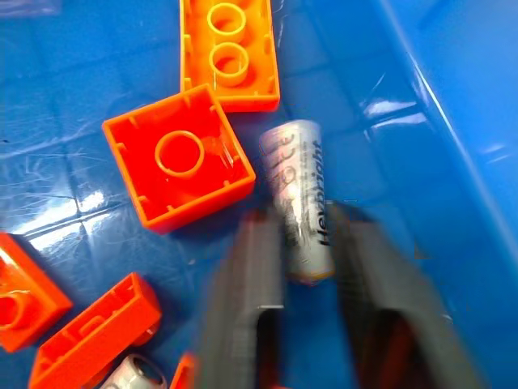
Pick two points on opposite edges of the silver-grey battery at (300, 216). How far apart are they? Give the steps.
Real size: about 5.3 cm
Opposite edges: (287, 122), (310, 282)
Size in the image = sqrt((310 - 287)^2 + (282 - 122)^2) = 162 px
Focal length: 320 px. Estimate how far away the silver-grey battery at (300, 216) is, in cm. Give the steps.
Depth = focal length * real size / size in the image = 320 * 5.3 / 162 = 10.5 cm
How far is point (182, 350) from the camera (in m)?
0.109
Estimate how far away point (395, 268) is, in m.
0.067
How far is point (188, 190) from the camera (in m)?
0.112
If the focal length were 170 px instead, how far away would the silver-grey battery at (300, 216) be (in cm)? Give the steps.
Depth = focal length * real size / size in the image = 170 * 5.3 / 162 = 5.6 cm
